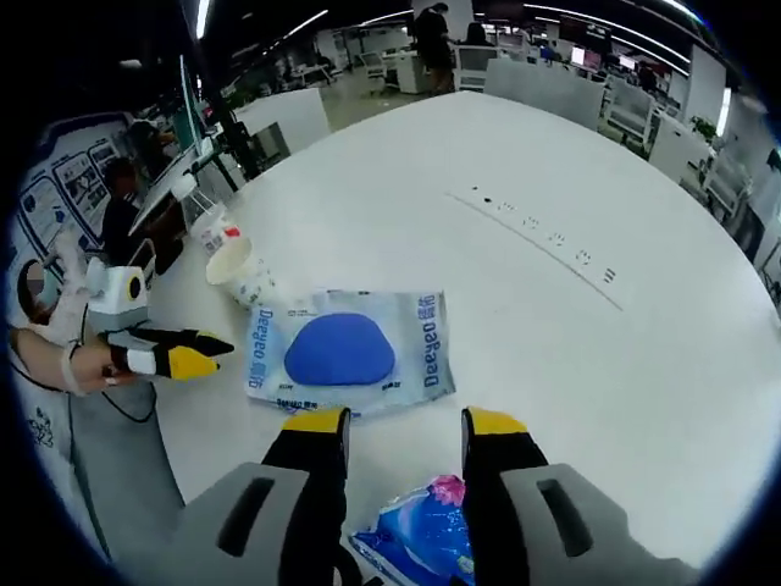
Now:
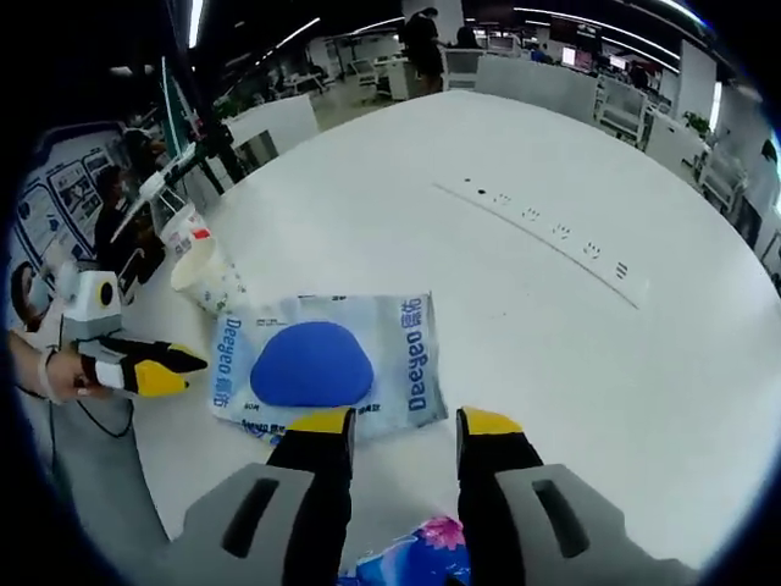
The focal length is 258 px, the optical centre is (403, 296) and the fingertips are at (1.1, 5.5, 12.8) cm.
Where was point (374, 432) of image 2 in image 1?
[394, 405]
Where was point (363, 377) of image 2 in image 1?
[385, 360]
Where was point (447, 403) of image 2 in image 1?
[456, 381]
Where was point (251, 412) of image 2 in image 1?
[286, 391]
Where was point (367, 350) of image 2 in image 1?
[390, 338]
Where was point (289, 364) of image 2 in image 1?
[320, 349]
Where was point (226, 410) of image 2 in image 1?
[261, 391]
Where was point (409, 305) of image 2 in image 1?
[424, 301]
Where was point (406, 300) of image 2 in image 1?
[422, 296]
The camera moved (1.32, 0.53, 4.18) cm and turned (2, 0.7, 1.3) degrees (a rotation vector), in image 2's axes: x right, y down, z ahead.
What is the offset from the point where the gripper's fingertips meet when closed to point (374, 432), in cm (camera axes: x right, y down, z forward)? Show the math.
Same point in image 1: (394, 405)
Lens distortion: too large to triangulate
Depth ≈ 16.1 cm
Right of the camera ≈ -2.0 cm
Down from the camera ≈ 9.4 cm
From the fingertips = (right, down, depth) − fingertips = (-2.0, 9.4, 16.1) − (1.1, 5.5, 12.8) = (-3.1, 3.9, 3.3) cm
Between the fingers? no
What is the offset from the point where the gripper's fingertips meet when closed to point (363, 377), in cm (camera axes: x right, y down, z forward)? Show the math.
Same point in image 1: (385, 360)
Lens distortion: too large to triangulate
Depth ≈ 18.2 cm
Right of the camera ≈ -2.9 cm
Down from the camera ≈ 6.0 cm
From the fingertips = (right, down, depth) − fingertips = (-2.9, 6.0, 18.2) − (1.1, 5.5, 12.8) = (-4.0, 0.5, 5.4) cm
Between the fingers? no
